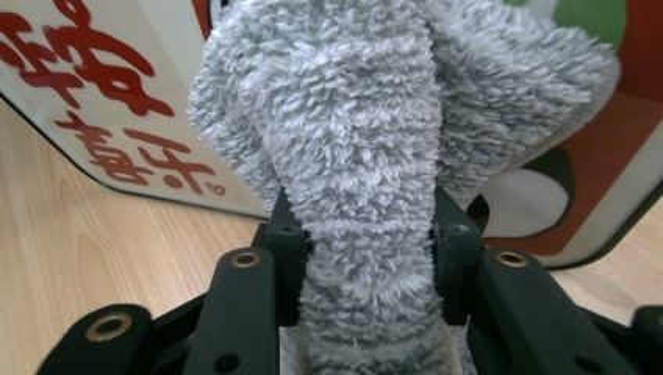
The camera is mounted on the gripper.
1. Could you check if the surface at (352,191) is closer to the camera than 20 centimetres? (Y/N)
Y
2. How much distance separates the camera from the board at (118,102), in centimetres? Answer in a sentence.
Its depth is about 16 centimetres.
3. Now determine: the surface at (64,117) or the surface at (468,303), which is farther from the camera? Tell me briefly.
Looks like the surface at (64,117).
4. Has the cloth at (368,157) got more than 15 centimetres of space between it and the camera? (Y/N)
N
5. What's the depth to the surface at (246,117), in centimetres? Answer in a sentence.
The depth is 9 centimetres.
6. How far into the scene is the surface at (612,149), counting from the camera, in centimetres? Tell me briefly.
10 centimetres from the camera.
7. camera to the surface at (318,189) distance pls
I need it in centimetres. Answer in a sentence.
The camera is 8 centimetres from the surface at (318,189).
